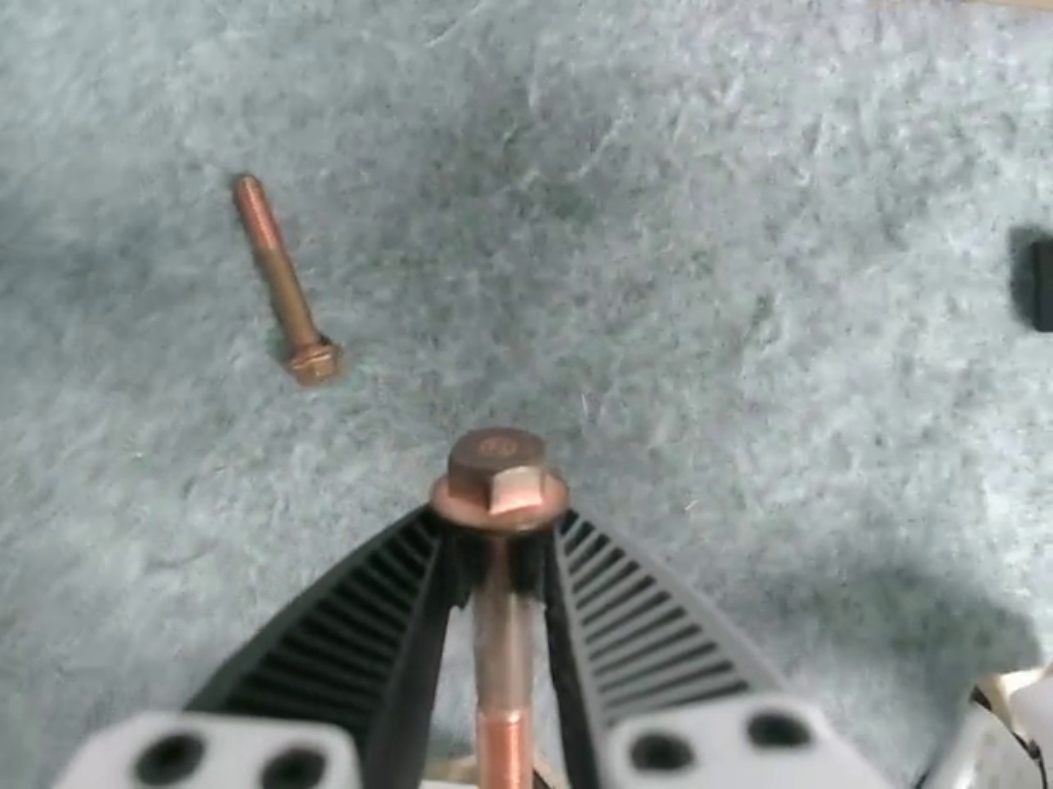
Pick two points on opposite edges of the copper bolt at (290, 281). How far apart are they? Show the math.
True span ≈ 7.4 cm
Edges: (259, 181), (321, 382)
Span in pixels = √((321 − 259)² + (382 − 181)²) = 210 px
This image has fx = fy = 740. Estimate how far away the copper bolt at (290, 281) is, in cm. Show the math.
Distance from the camera = focal length × true span / span in pixels = 740 × 7.4 / 210 = 26.1 cm
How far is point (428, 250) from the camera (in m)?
0.268
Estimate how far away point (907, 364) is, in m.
0.276
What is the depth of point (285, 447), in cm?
26.9
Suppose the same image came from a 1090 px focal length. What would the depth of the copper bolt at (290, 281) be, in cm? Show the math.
Distance from the camera = focal length × true span / span in pixels = 1090 × 7.4 / 210 = 38.4 cm
